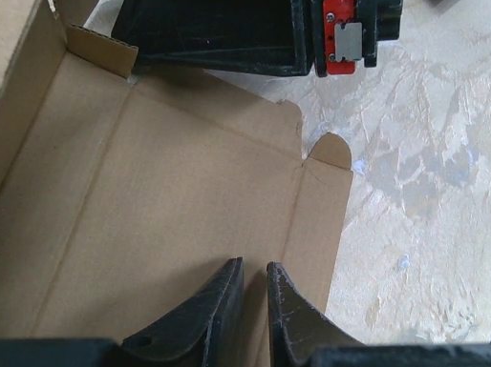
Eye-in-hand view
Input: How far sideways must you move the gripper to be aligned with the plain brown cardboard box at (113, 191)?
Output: 52 mm to the left
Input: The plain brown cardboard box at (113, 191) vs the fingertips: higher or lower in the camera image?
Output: higher
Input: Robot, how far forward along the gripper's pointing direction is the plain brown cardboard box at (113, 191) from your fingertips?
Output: 17 mm
